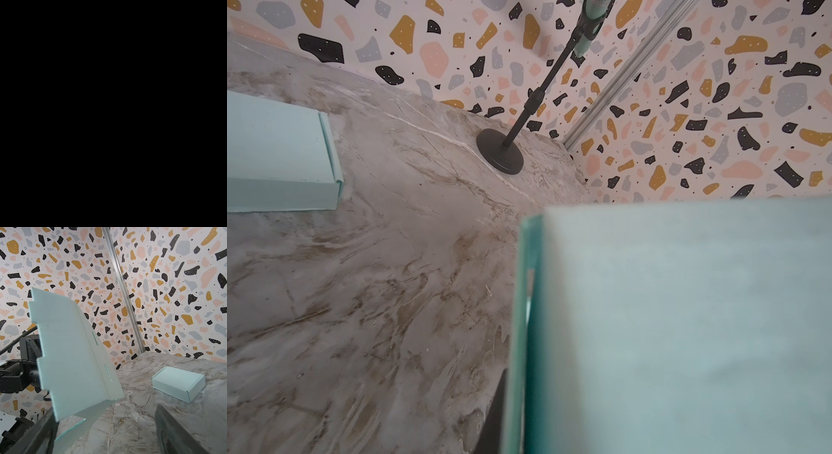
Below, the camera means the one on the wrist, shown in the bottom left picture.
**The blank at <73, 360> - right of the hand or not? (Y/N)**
N

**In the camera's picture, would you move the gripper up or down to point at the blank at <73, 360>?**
up

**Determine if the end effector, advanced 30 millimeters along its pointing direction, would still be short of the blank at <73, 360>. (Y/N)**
N

